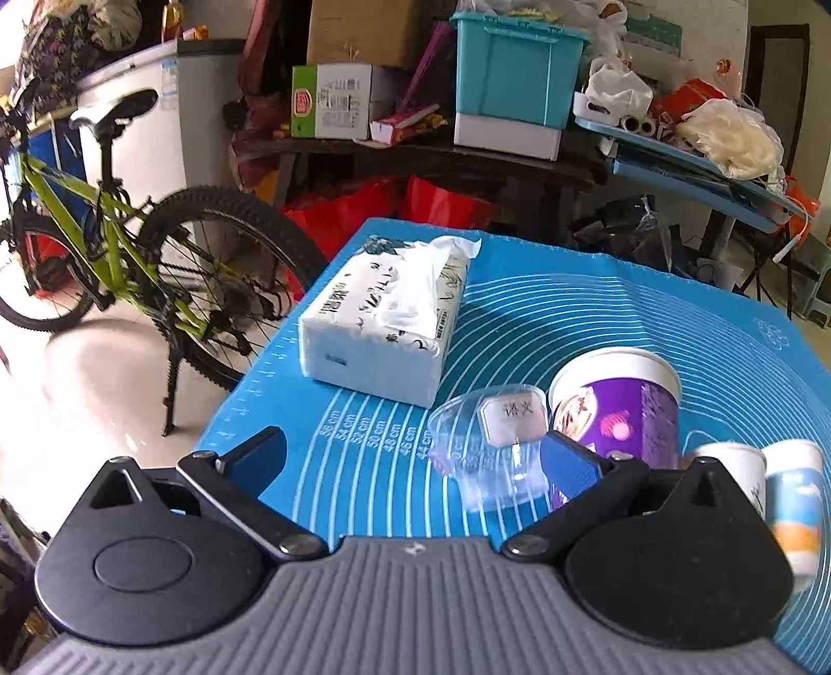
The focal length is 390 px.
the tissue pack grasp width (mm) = 83
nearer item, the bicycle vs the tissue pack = tissue pack
